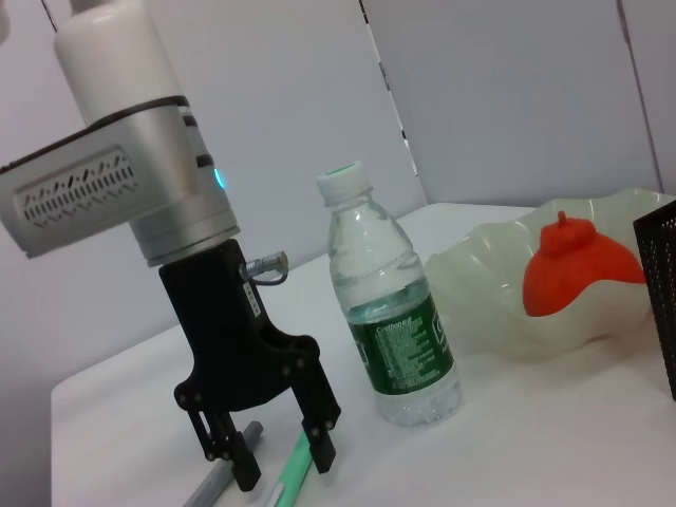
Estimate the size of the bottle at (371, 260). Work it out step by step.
Real size: about 17.5 cm
Opposite edges: (341, 168), (426, 422)
Size in the image = sqrt((426 - 341)^2 + (422 - 168)^2) = 268 px
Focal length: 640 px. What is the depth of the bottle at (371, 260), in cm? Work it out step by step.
Distance = focal length * real size / size in the image = 640 * 17.5 / 268 = 41.8 cm
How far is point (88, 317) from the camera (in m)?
0.818
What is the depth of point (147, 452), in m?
0.532
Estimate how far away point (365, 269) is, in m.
0.394
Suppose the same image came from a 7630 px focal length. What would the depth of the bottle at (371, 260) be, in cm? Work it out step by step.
Distance = focal length * real size / size in the image = 7630 * 17.5 / 268 = 498.2 cm
